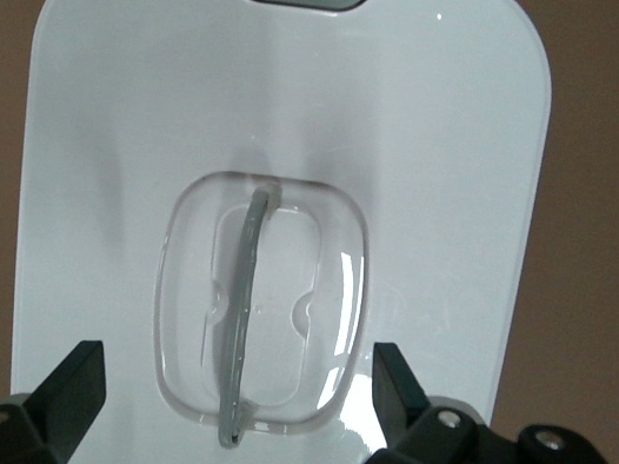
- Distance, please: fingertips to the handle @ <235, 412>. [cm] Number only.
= 6.7
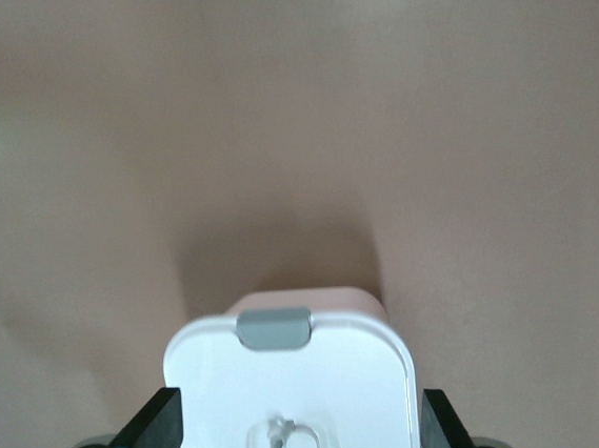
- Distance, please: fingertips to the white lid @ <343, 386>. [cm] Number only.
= 21.1
